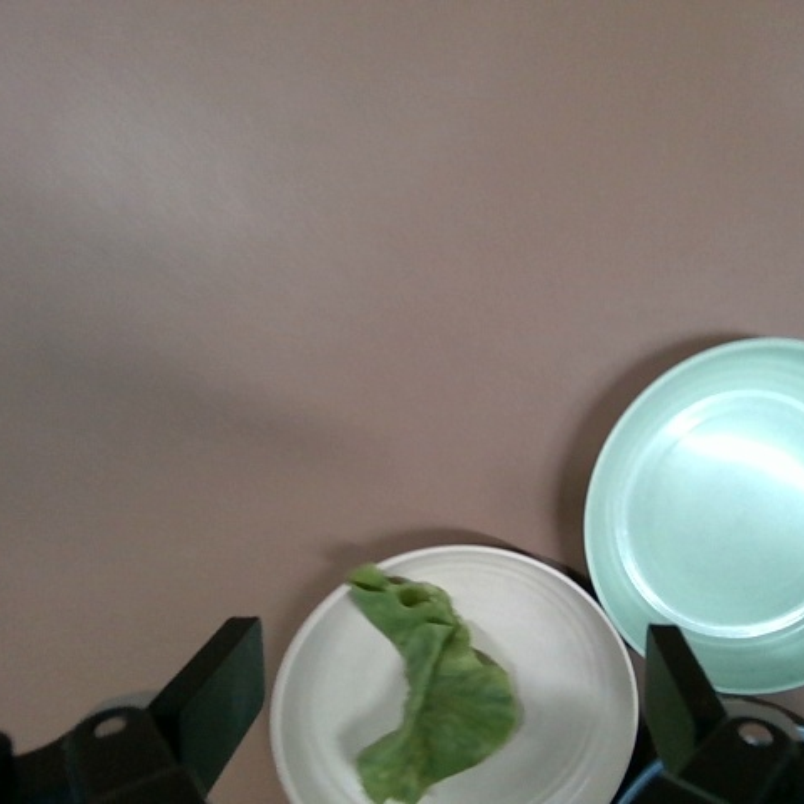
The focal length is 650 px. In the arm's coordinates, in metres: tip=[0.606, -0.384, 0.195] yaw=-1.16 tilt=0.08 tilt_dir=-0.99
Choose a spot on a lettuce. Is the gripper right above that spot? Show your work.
Lettuce: at (463, 712)
Where the gripper would land: (448, 494)
Gap right in the picture ≈ 0.005 m
Gap up in the picture ≈ -0.114 m
Picture right, in the arm's axes = (cos(yaw), sin(yaw)) = (cos(-1.16), sin(-1.16)) = (0.399, -0.917)
Picture up, in the arm's axes = (-sin(yaw), cos(yaw)) = (0.917, 0.399)
Move = gap right × picture right + gap up × picture up = 0.005 × (0.399, -0.917) + (-0.114) × (0.917, 0.399) = (-0.103, -0.050) m
Target = tip + move = (0.606, -0.384) + (-0.103, -0.050) = (0.503, -0.434) m
Distance to move = √((-0.103)² + (-0.050)²) = 0.114 m
Lined up (within 0.02 m)? 0.114 ≥ 0.02, so no
